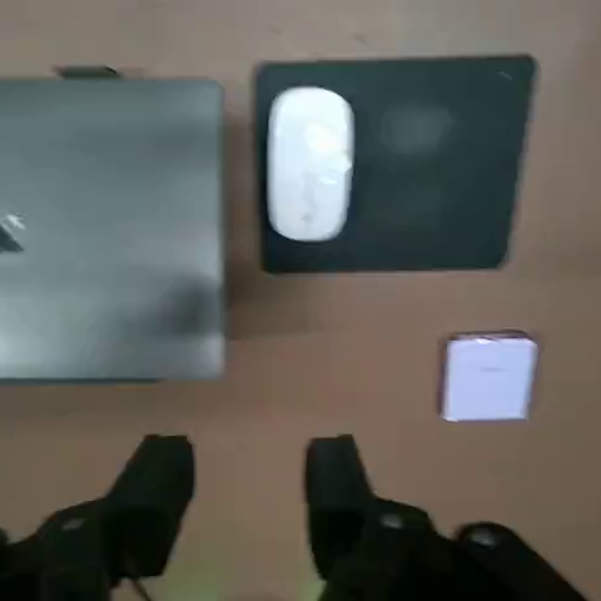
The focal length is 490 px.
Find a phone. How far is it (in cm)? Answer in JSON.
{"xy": [486, 376], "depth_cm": 43.4}
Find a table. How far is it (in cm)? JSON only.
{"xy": [351, 338], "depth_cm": 43.8}
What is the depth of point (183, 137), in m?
0.337
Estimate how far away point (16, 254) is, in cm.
34.3
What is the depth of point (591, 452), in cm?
48.4
